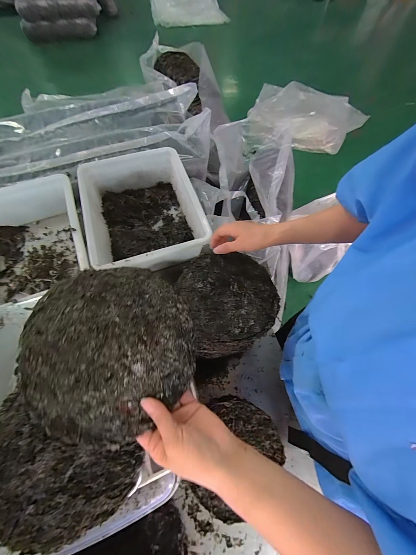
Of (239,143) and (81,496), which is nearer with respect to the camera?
(81,496)

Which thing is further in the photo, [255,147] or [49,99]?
[255,147]

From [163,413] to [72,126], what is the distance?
921mm

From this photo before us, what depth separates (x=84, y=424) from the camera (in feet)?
0.861

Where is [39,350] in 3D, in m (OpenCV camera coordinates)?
(-0.189, 0.082, 0.271)

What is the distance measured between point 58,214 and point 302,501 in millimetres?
828

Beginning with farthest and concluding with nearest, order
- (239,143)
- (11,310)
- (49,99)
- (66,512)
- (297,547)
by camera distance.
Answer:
(239,143), (49,99), (11,310), (66,512), (297,547)

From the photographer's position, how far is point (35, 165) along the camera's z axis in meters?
0.700

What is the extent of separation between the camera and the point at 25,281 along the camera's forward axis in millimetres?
623

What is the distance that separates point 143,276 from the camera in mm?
318

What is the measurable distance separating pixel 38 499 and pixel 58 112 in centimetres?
102.0

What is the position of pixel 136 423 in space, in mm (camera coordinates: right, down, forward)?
(-81, 164, 273)

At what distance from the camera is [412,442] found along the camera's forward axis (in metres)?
0.165

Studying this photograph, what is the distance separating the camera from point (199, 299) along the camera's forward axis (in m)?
0.488

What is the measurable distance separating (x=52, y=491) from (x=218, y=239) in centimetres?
44.7

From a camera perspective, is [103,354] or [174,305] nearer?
[103,354]

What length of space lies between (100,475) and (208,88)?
1326mm

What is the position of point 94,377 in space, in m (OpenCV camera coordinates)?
(-0.128, 0.113, 0.275)

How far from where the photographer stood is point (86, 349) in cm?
28.0

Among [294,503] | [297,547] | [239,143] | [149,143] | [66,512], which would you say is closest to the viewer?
[297,547]

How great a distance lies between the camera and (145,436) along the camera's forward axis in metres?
0.272

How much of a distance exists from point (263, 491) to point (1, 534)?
0.989 ft

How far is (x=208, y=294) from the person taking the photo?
0.496m
